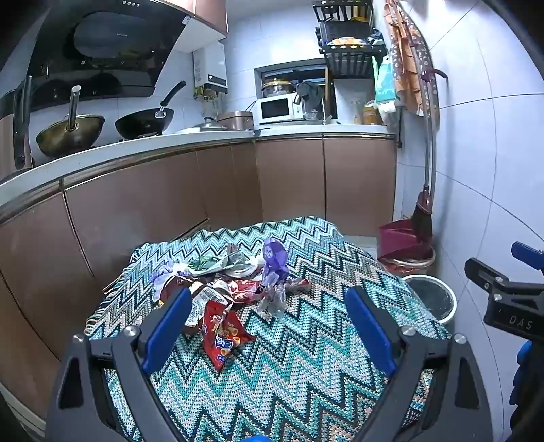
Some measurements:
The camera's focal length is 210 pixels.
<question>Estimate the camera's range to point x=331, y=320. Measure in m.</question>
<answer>Somewhere near 0.291 m.</answer>
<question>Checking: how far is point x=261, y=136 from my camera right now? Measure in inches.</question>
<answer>The camera is 50.0 in from point x=261, y=136.</answer>
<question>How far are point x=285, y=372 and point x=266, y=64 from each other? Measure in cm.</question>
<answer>Approximately 214.0 cm.</answer>
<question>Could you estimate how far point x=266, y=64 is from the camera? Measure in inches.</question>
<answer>59.0 in.</answer>
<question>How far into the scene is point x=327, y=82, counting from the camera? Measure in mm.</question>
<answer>Roughly 1358 mm.</answer>
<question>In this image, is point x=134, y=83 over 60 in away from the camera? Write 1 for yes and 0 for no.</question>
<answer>0</answer>
